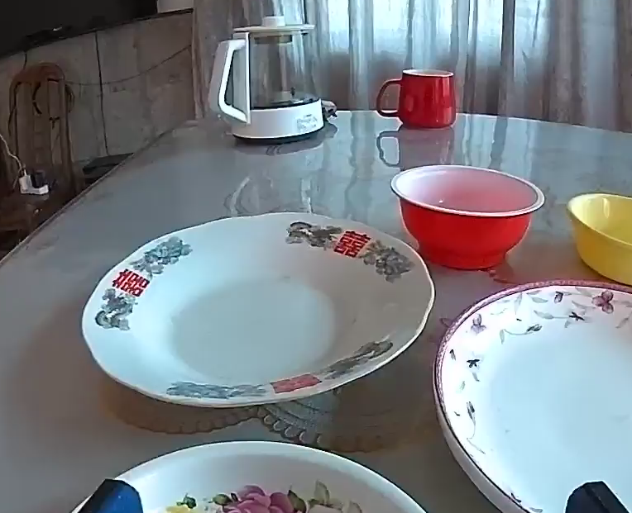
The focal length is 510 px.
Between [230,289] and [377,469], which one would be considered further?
[230,289]

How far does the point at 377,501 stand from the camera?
166 millimetres

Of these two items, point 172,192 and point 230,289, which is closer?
point 230,289

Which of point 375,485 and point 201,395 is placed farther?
point 201,395

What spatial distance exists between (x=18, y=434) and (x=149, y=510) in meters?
0.11

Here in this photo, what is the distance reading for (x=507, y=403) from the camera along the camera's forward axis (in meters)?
0.23

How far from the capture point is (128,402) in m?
0.25

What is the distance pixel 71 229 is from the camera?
1.585 ft

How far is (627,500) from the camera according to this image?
0.17m

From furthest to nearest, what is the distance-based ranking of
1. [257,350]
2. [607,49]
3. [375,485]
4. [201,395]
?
[607,49], [257,350], [201,395], [375,485]

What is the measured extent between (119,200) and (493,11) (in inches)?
64.19

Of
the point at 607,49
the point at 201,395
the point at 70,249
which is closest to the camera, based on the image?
the point at 201,395

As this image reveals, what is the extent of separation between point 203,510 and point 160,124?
2.10m

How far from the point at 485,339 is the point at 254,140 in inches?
20.18

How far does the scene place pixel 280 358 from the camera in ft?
0.89

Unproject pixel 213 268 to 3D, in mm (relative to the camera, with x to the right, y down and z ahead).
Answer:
(-70, 8, 343)

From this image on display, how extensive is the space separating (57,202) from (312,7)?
1.30m

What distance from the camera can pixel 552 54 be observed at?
1.65 meters

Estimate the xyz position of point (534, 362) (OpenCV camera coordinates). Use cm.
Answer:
(12.1, 5.6, 25.8)

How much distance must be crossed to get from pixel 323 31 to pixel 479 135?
1.26 meters

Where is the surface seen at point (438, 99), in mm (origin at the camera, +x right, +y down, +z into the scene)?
(180, -242, 731)

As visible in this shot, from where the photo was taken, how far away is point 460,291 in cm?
33.6

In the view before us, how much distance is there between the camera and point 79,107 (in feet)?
6.74
